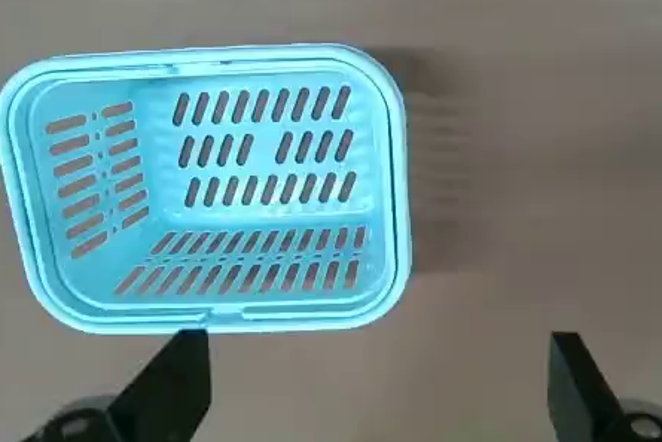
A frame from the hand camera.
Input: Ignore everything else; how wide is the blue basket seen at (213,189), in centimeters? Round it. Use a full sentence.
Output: Measured across, the blue basket seen at (213,189) comes to 32cm.
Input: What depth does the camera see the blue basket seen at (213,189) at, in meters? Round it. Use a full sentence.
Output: Relative to the camera, the blue basket seen at (213,189) sits at a depth of 0.65m.
